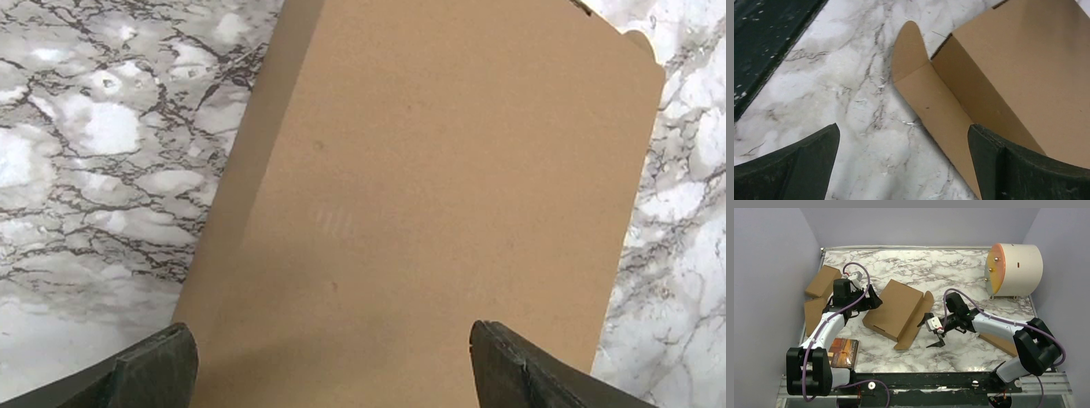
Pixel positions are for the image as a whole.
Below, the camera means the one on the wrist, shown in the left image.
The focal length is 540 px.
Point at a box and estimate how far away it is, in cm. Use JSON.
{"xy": [423, 205], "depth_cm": 20.9}
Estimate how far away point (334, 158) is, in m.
0.19
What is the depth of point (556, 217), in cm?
24.2
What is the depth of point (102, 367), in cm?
10.6
